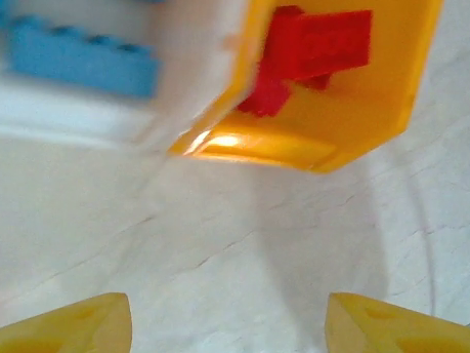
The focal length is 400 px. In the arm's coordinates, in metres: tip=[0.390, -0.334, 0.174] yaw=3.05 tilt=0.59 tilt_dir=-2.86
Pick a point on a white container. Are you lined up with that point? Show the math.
White container: at (211, 37)
Spot straight below the gripper: (78, 169)
Gap right in the image ~ 0.039 m
Gap up in the image ~ 0.065 m
Image right, in the arm's axes = (cos(yaw), sin(yaw)) = (cos(3.05), sin(3.05)) = (-0.996, 0.091)
Image up, in the arm's axes = (-sin(yaw), cos(yaw)) = (-0.091, -0.996)
Move = gap right * image right + gap up * image up = 0.039 * (-0.996, 0.091) + 0.065 * (-0.091, -0.996) = (-0.045, -0.061) m
New position = tip + move = (0.390, -0.334) + (-0.045, -0.061) = (0.345, -0.395) m
Distance to move = sqrt((-0.045)**2 + (-0.061)**2) = 0.076 m
Lined up (within 0.02 m)? 0.076 >= 0.02, so no
